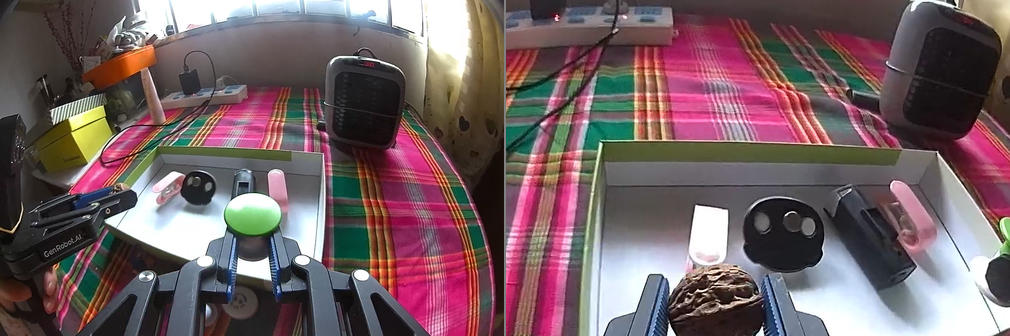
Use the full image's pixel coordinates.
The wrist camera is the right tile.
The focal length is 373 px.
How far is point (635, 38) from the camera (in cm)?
38.5
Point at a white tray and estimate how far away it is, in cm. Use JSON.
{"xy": [950, 178], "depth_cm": 23.2}
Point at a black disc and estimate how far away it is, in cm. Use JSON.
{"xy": [784, 233], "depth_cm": 19.4}
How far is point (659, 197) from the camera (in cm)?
22.5
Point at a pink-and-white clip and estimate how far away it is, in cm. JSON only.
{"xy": [709, 233], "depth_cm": 18.0}
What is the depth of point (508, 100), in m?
0.286
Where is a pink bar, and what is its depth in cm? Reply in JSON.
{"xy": [914, 217], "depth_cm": 20.8}
